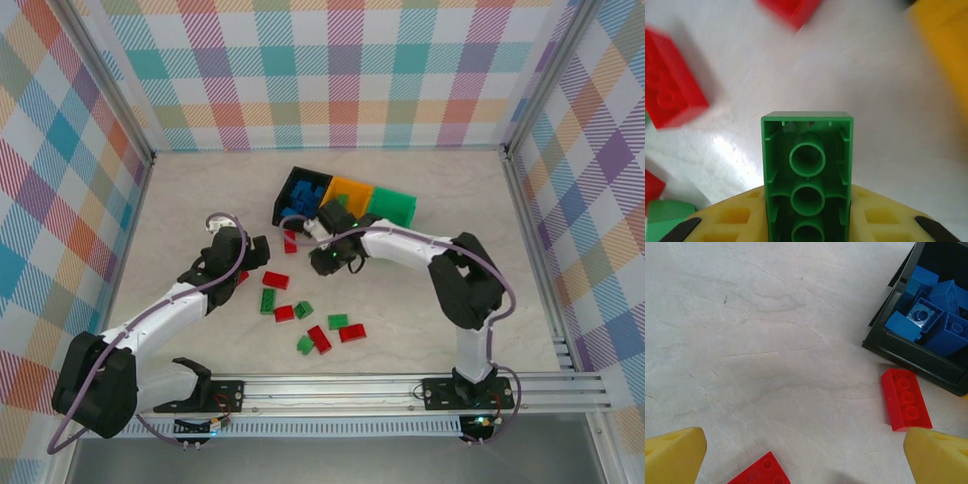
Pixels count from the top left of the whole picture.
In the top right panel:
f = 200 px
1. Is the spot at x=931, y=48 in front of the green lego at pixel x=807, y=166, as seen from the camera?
No.
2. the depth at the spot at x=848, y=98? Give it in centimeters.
13.1 cm.
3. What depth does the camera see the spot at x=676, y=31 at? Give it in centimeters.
15.1 cm.
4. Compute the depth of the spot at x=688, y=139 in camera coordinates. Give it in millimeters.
154 mm.
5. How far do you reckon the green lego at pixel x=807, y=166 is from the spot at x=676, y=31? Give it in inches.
6.0 in.
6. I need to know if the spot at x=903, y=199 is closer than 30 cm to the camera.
Yes.
